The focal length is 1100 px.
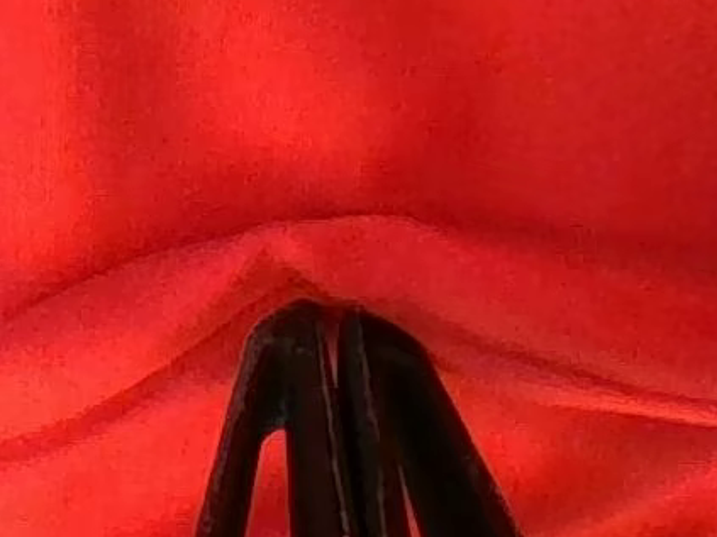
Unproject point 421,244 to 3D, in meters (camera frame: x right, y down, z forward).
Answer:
(0.010, -0.004, 0.196)

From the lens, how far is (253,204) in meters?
0.196

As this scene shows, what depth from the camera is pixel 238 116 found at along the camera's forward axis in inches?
7.54

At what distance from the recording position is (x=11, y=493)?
0.208 m

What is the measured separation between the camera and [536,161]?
19.1cm

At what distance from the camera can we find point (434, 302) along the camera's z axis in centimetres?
19.5

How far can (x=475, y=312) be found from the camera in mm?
195

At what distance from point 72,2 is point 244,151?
39 millimetres

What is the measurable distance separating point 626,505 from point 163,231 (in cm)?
10.2

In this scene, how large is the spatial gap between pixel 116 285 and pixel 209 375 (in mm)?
26

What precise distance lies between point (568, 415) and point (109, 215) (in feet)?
0.308

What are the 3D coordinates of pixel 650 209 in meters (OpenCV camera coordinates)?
(0.049, -0.010, 0.197)

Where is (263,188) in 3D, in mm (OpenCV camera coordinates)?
(-18, -14, 195)

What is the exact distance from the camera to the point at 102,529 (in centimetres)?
20.8

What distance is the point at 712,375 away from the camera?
0.631ft

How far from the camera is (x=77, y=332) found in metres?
0.194
